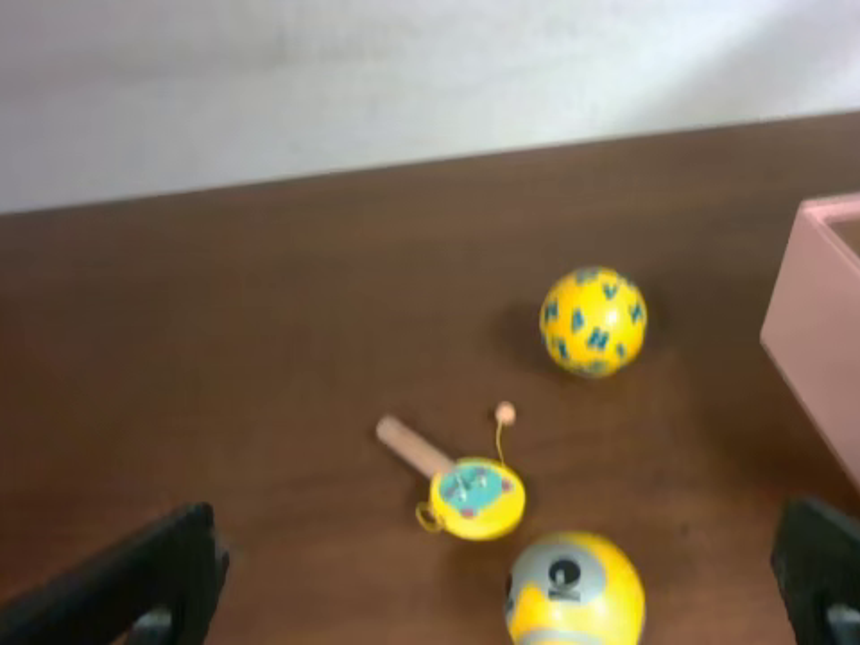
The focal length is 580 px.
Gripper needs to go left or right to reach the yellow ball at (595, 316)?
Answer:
Right.
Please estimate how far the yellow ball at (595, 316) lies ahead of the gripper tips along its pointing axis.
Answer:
About 232 millimetres.
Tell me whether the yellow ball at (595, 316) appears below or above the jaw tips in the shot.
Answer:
Above.
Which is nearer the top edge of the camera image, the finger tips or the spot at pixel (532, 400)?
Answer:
The spot at pixel (532, 400).
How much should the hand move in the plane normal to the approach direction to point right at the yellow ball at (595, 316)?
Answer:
53 millimetres to the right / 71 millimetres down.
